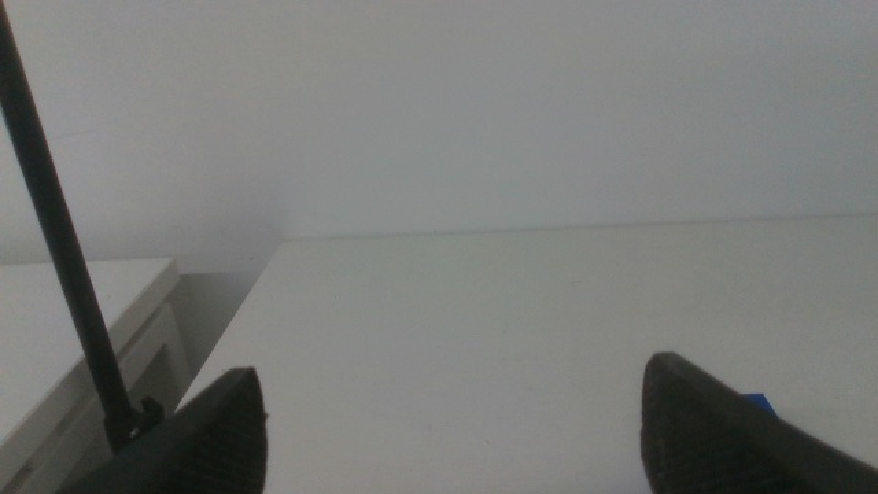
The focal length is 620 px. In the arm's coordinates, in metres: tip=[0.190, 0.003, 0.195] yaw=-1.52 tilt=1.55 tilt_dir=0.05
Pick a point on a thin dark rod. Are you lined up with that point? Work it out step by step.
Thin dark rod: pixel (62, 247)
Going straight down, the gripper lands: below the image
Error right in the image: about -0.264 m
Error up in the image: about 0.298 m
Image right, in the arm's axes = (cos(yaw), sin(yaw)) = (cos(-1.52), sin(-1.52)) = (0.051, -0.999)
Image up, in the arm's axes = (-sin(yaw), cos(yaw)) = (0.999, 0.051)
Move = error right * image right + error up * image up = -0.264 * (0.051, -0.999) + 0.298 * (0.999, 0.051) = (0.284, 0.279) m
New position = tip + move = (0.190, 0.003) + (0.284, 0.279) = (0.474, 0.282) m
Distance to move = sqrt(0.284^2 + 0.279^2) = 0.398 m
Lined up (within 0.02 m)? 0.398 >= 0.02, so no
